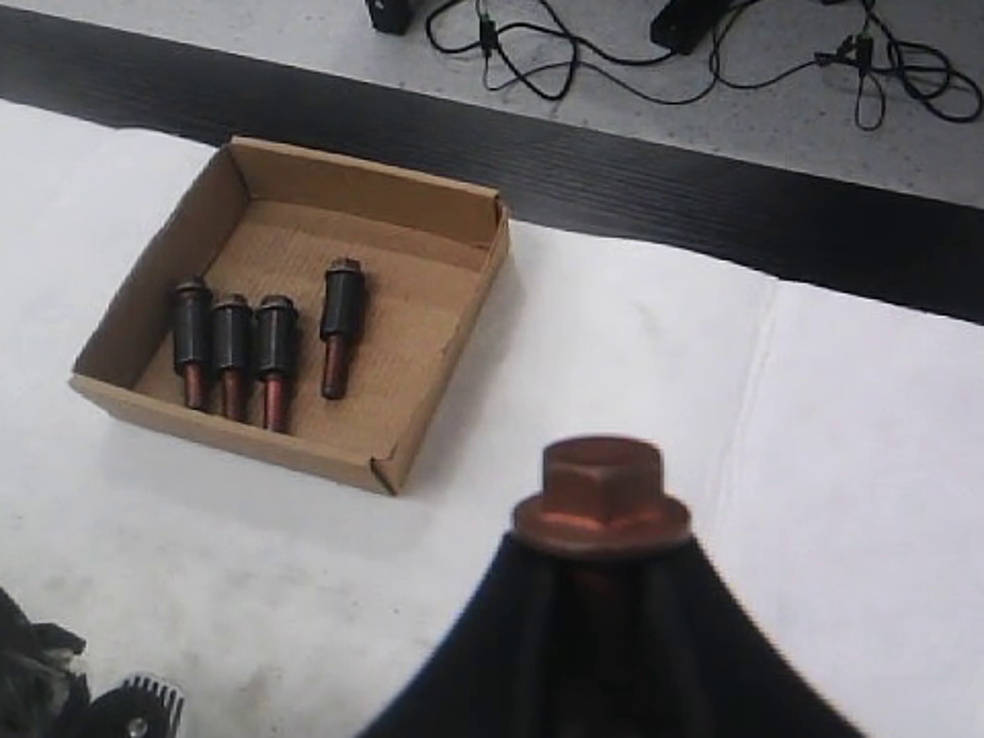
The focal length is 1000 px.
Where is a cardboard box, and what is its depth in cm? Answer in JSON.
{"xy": [445, 318], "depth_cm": 51.0}
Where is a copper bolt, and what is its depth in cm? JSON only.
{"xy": [599, 490], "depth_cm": 10.8}
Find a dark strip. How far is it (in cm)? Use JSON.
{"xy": [864, 238], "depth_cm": 52.8}
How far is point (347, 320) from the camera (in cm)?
49.7
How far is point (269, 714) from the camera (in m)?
0.413
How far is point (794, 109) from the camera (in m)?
1.531
